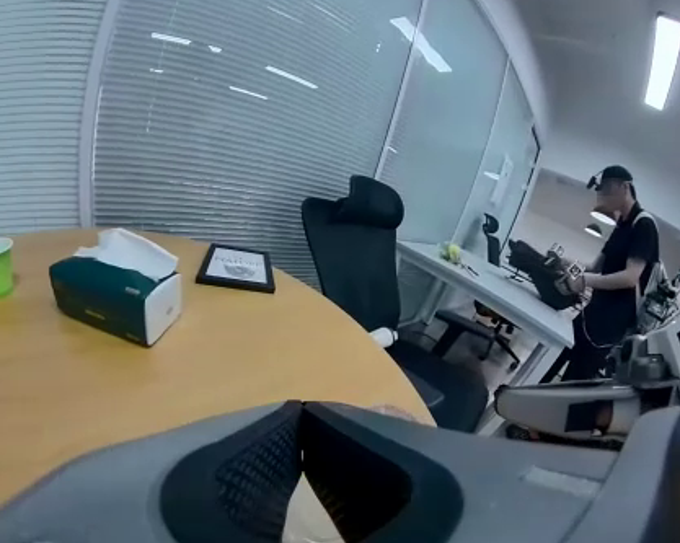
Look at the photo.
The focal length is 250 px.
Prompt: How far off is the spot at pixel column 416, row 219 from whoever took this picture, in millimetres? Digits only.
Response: 1484

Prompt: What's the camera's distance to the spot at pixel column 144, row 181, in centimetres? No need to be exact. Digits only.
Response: 56

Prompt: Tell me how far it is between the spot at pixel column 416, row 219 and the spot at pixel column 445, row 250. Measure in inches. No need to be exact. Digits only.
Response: 11

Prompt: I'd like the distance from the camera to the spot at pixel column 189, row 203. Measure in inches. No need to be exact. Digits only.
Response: 27

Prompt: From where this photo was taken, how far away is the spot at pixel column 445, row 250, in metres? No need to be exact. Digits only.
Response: 1.33

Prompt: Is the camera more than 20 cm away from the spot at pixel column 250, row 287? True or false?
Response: true

